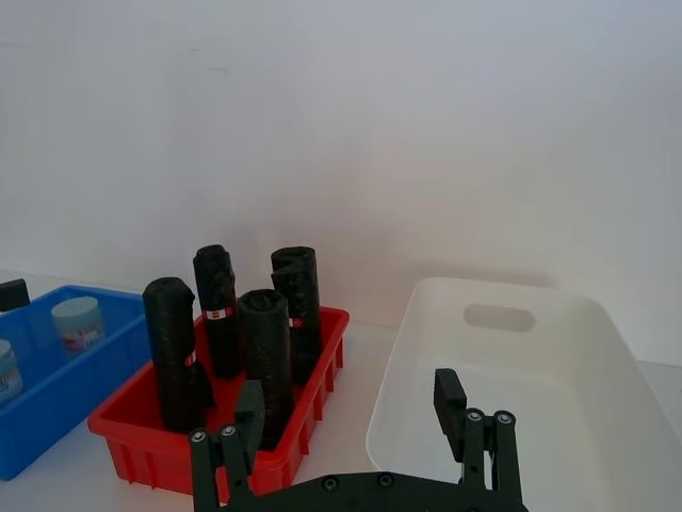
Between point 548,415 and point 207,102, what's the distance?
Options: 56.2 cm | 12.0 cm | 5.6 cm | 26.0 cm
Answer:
56.2 cm
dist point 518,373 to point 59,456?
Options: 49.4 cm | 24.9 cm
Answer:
49.4 cm
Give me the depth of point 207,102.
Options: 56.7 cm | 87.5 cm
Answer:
56.7 cm
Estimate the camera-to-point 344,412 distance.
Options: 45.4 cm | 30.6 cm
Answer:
45.4 cm
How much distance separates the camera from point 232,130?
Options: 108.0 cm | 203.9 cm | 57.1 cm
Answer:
57.1 cm
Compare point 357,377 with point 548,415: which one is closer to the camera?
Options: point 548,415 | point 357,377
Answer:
point 548,415
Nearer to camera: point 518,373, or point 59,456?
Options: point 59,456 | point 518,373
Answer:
point 59,456
